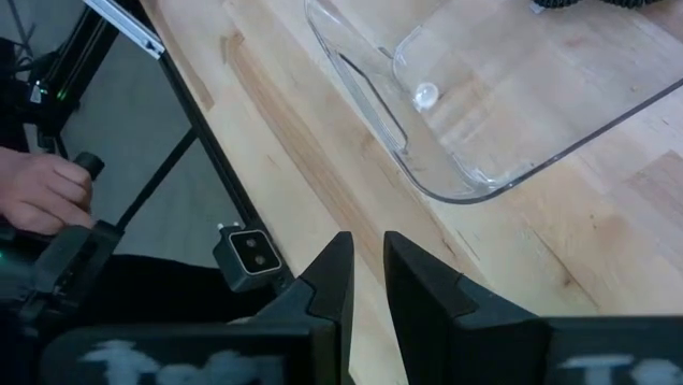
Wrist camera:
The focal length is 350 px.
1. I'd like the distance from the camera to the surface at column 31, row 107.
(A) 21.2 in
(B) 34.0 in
(A) 21.2 in
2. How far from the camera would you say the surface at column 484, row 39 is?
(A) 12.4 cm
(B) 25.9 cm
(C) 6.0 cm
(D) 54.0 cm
(B) 25.9 cm
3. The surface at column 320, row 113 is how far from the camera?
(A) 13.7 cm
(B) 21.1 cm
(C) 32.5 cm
(C) 32.5 cm
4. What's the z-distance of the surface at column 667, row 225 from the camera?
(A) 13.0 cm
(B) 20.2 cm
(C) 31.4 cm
(B) 20.2 cm
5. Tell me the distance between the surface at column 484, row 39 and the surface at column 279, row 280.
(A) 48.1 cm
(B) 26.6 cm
(B) 26.6 cm
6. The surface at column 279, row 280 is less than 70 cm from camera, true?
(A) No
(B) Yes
(B) Yes
